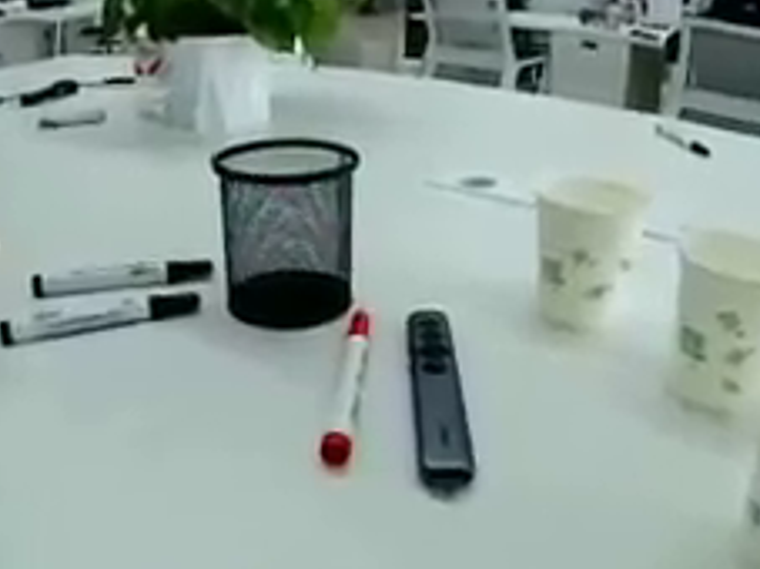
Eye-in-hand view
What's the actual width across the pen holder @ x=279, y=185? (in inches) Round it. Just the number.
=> 3
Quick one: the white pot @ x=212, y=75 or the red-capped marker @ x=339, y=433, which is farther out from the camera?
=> white pot
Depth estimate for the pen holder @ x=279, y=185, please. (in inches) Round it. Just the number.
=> 15
